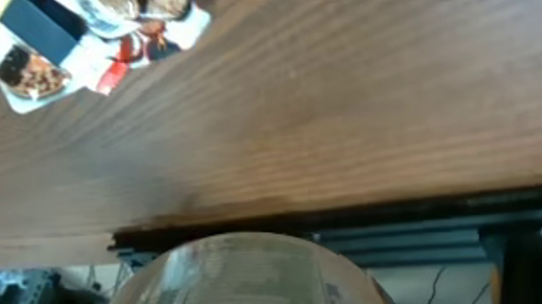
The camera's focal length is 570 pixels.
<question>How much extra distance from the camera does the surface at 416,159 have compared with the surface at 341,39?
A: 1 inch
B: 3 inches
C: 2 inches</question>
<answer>C: 2 inches</answer>
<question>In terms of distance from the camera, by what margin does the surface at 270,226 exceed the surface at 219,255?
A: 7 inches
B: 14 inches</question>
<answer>B: 14 inches</answer>
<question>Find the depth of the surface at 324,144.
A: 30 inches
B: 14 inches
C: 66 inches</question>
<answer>B: 14 inches</answer>
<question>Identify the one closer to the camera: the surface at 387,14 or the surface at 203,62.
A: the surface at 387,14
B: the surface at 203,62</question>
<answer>A: the surface at 387,14</answer>
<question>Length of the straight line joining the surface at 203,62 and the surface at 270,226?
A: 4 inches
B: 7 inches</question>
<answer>B: 7 inches</answer>
